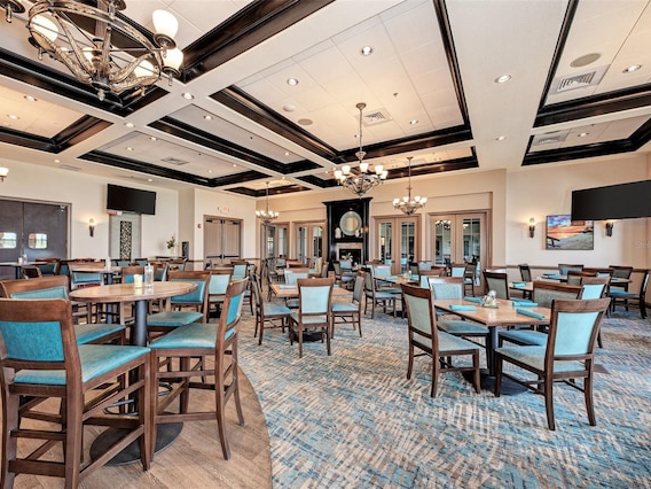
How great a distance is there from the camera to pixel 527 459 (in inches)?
79.1

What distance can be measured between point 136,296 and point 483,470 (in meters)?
2.35

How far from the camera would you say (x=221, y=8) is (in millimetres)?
2912

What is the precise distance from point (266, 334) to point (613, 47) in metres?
5.53

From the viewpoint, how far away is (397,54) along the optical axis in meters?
3.67

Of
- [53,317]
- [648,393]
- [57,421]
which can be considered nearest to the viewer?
[53,317]

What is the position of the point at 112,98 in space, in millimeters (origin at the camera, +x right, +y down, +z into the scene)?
(-3098, -2122, 4381)

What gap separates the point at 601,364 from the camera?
146 inches

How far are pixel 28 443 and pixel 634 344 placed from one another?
6621mm

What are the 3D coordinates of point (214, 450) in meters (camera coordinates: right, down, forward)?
(-0.71, 1.32, 1.97)

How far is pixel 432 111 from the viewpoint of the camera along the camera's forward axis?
529 cm

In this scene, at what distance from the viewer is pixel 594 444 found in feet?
7.17

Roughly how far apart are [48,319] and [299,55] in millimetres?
3569

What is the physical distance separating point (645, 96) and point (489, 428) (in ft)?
17.4

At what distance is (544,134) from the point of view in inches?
253

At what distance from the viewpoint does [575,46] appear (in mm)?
3635

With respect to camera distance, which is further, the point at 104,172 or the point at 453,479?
the point at 104,172

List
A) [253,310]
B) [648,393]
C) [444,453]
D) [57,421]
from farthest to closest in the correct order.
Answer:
[253,310]
[648,393]
[444,453]
[57,421]

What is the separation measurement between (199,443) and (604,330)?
20.1 feet

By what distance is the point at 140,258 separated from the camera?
9327mm

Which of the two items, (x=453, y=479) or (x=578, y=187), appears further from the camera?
(x=578, y=187)

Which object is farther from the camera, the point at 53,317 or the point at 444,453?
the point at 444,453

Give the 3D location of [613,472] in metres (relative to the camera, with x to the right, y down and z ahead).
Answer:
(1.69, 1.34, 1.93)
